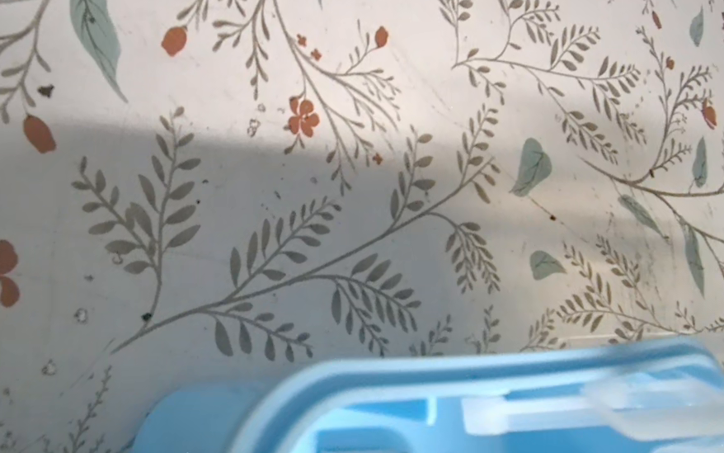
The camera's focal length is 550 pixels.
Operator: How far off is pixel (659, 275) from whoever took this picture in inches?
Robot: 12.4
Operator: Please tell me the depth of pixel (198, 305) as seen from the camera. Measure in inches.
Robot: 5.9
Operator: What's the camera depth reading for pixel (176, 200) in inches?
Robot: 6.0
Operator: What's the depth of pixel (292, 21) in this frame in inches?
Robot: 7.5
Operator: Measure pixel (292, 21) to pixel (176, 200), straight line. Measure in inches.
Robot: 3.0
